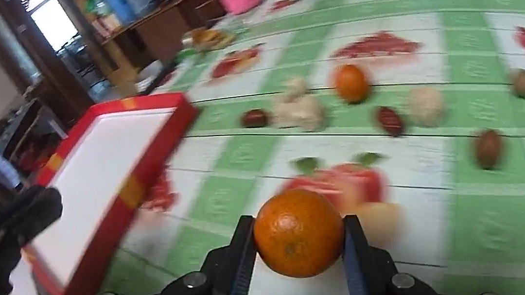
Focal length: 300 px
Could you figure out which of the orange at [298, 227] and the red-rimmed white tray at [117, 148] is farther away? the red-rimmed white tray
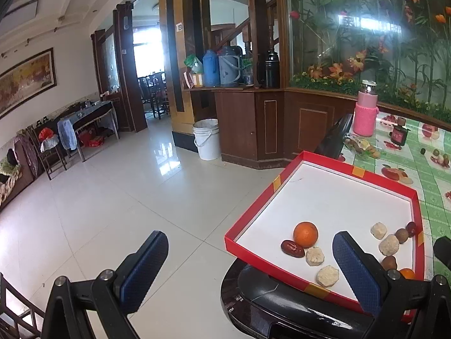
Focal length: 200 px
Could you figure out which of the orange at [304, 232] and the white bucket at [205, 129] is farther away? the white bucket
